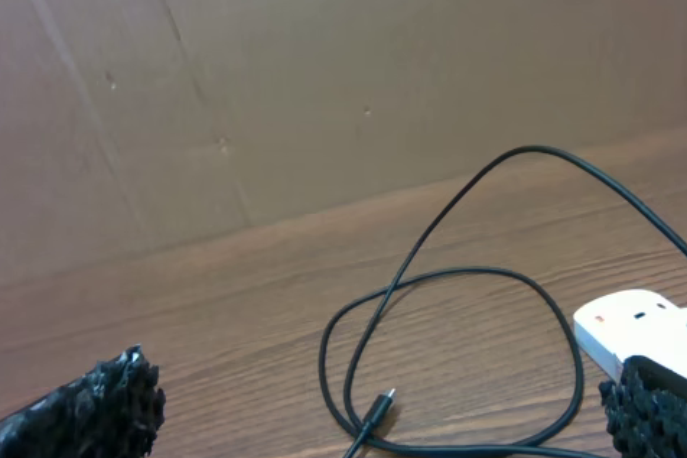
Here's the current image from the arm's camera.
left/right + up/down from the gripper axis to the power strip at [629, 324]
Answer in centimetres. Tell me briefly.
The gripper should go 15.2cm right and 12.3cm down.
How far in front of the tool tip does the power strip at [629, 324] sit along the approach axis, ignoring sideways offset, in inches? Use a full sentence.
Measured along the approach axis, the fingertips are short of the power strip at [629, 324] by 6.7in.
